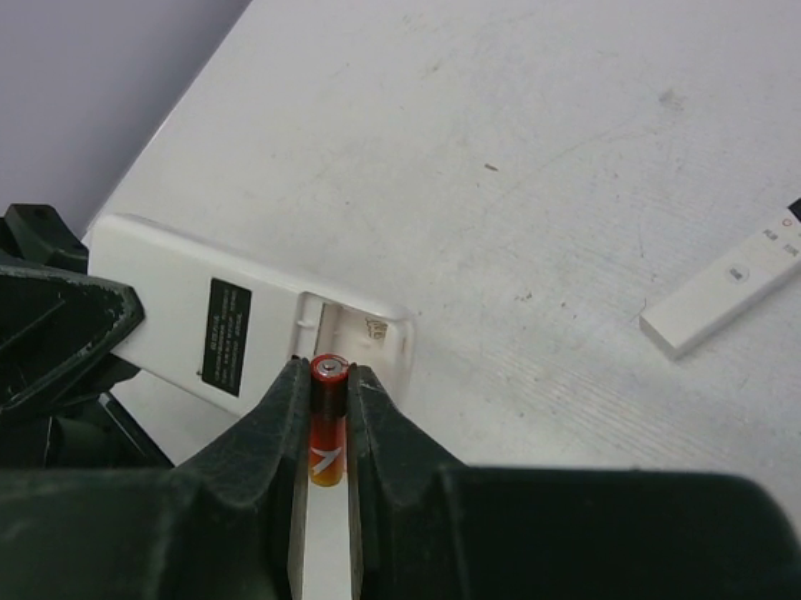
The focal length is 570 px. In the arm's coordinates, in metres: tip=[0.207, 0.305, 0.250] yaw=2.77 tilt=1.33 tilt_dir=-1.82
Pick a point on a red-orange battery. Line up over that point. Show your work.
Red-orange battery: pixel (328, 367)
Where the gripper would land: (328, 378)
Offset right in the image ≈ 0.004 m
Offset up in the image ≈ 0.001 m
Image right, in the arm's axes = (cos(yaw), sin(yaw)) = (cos(2.77), sin(2.77)) = (-0.932, 0.363)
Image up, in the arm's axes = (-sin(yaw), cos(yaw)) = (-0.363, -0.932)
Move = offset right * image right + offset up * image up = 0.004 * (-0.932, 0.363) + 0.001 * (-0.363, -0.932) = (-0.004, 0.001) m
Target = tip + move = (0.207, 0.305) + (-0.004, 0.001) = (0.203, 0.306) m
Distance to move = sqrt((-0.004)^2 + 0.001^2) = 0.004 m
Already lined up (within 0.02 m)? 0.004 < 0.02, so yes
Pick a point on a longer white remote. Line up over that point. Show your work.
Longer white remote: pixel (764, 259)
Where the gripper would land: (328, 378)
Offset right in the image ≈ 0.156 m
Offset up in the image ≈ 0.108 m
Image right, in the arm's axes = (cos(yaw), sin(yaw)) = (cos(2.77), sin(2.77)) = (-0.932, 0.363)
Image up, in the arm's axes = (-sin(yaw), cos(yaw)) = (-0.363, -0.932)
Move = offset right * image right + offset up * image up = 0.156 * (-0.932, 0.363) + 0.108 * (-0.363, -0.932) = (-0.185, -0.044) m
Target = tip + move = (0.207, 0.305) + (-0.185, -0.044) = (0.022, 0.261) m
Distance to move = sqrt((-0.185)^2 + (-0.044)^2) = 0.190 m
Already lined up (within 0.02 m)? 0.190 >= 0.02, so no
